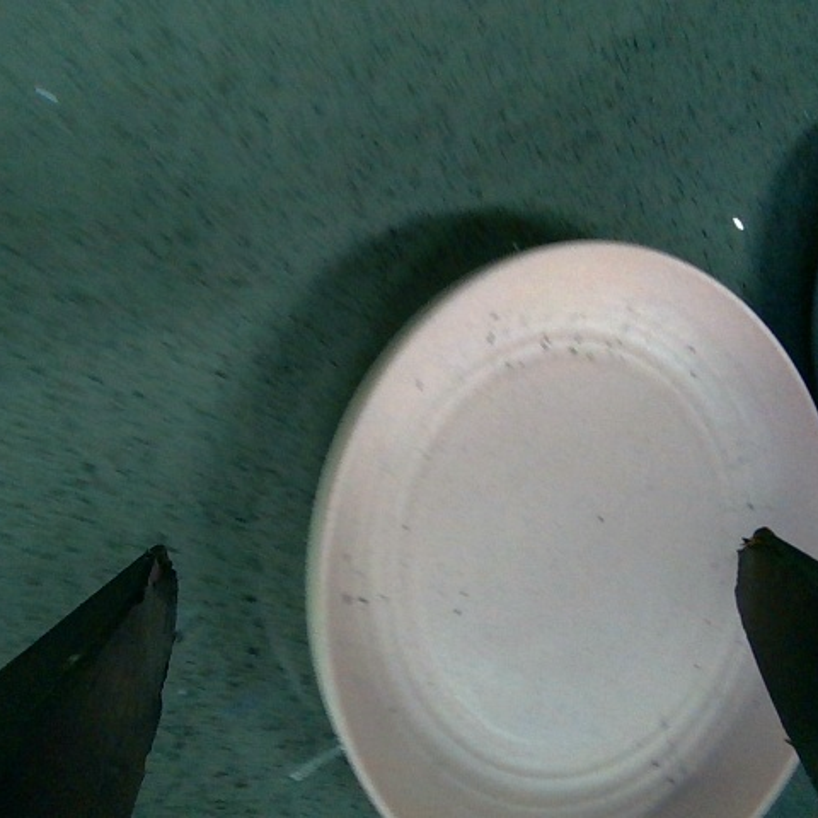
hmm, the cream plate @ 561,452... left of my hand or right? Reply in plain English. Right, judging by the image.
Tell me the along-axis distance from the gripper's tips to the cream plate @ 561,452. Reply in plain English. 5.2 inches in the pointing direction.
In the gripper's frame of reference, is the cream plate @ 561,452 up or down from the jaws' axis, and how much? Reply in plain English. Go 2.6 inches down.
